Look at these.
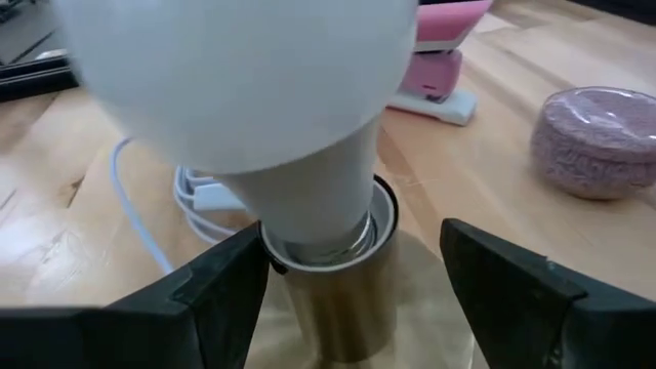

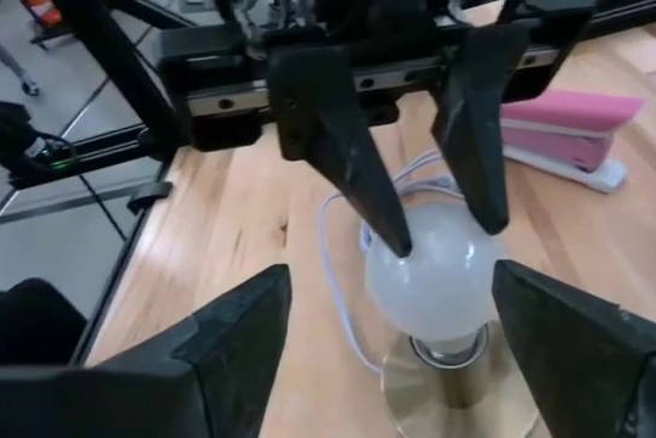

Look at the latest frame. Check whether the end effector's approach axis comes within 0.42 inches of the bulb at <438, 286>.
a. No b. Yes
a
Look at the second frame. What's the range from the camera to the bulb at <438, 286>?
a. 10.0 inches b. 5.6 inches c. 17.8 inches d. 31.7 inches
b
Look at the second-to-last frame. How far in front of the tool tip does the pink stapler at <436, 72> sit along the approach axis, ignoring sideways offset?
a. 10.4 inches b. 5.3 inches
b
